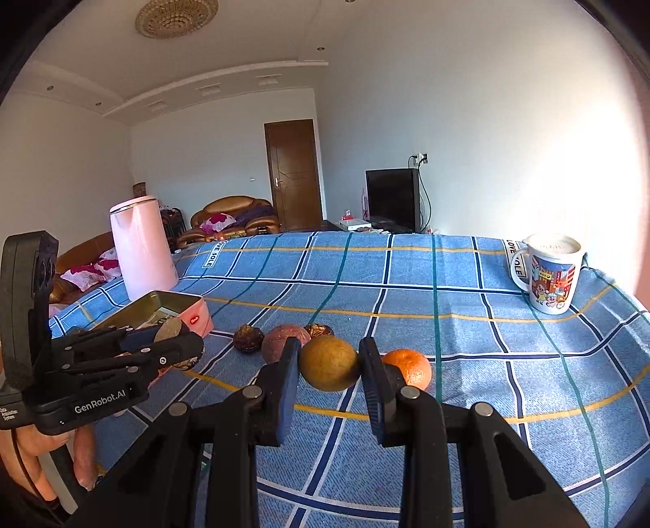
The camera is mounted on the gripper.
- Pick the nearer of the surface at (412, 317) and the surface at (295, 135).
- The surface at (412, 317)
- Check whether the distance from the camera to the surface at (133, 368) exceeds 18 cm. Write 1 for yes and 0 for no.
- 0
- The surface at (443, 328) and the surface at (162, 286): which is further from the camera?
- The surface at (162, 286)
- Estimate the distance from the camera to the surface at (131, 323).
- 31.0 cm
- Give me the depth of the surface at (193, 317).
- 28.4 cm
- how far between the surface at (193, 317) and the surface at (295, 135)
- 451.1 cm
